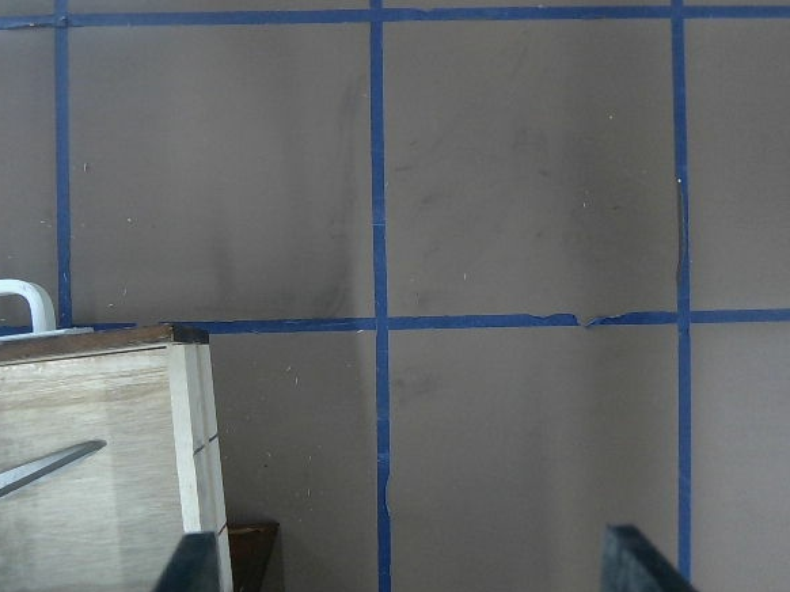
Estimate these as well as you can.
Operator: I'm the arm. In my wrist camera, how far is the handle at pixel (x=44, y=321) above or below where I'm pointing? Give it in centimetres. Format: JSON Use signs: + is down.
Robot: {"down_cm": -2.5}
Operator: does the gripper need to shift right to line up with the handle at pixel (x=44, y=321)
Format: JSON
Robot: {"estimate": false}
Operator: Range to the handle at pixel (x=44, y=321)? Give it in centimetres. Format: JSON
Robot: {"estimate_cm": 44.7}
